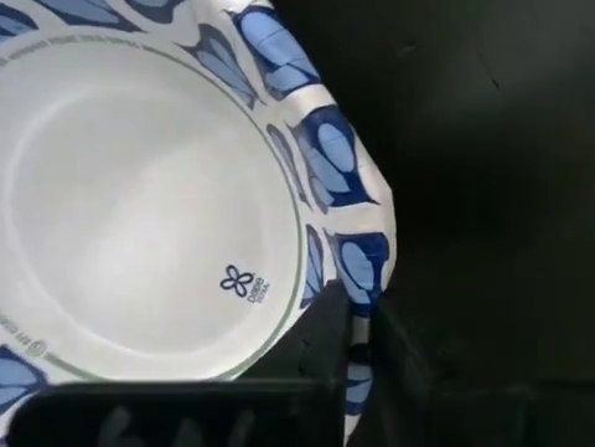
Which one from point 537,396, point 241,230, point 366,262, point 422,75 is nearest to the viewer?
point 537,396

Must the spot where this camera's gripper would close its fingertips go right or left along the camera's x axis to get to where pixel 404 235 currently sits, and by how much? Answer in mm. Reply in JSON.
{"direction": "right", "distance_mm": 21}

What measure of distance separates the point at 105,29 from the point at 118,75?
0.014 m

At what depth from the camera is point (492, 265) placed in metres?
0.135

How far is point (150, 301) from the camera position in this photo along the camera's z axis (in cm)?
16.0

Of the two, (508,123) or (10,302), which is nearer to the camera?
(508,123)

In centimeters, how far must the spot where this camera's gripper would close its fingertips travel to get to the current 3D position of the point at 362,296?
1.4

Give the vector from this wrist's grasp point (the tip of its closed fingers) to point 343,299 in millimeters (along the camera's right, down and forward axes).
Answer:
(-6, -3, -18)

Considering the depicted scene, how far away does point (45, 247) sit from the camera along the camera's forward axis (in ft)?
0.526

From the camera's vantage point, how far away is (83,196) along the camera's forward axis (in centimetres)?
15.4

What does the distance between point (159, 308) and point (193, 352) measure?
0.072ft

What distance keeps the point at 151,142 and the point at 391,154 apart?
8.2 centimetres

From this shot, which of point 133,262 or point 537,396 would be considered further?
point 133,262

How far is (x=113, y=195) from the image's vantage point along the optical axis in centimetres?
15.3

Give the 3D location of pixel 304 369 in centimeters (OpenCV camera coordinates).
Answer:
(0.1, 2.2, 6.1)

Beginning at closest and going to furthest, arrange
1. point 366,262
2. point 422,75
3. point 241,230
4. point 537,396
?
point 537,396
point 366,262
point 422,75
point 241,230

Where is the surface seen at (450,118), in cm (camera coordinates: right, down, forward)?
(4.8, -3.3, 12.3)

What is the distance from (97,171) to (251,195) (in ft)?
0.190

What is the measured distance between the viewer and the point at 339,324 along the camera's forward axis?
7.7 cm

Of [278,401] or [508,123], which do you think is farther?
[508,123]

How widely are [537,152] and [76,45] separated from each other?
0.151m

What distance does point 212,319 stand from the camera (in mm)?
157

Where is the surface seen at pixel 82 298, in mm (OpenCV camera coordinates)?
(-85, 30, 163)

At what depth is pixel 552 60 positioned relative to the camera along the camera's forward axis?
0.112m

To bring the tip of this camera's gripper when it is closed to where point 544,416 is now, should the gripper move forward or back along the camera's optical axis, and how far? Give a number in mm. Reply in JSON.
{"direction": "back", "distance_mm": 74}

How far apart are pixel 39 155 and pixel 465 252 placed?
15.7 centimetres

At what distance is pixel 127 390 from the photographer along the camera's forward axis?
0.036m
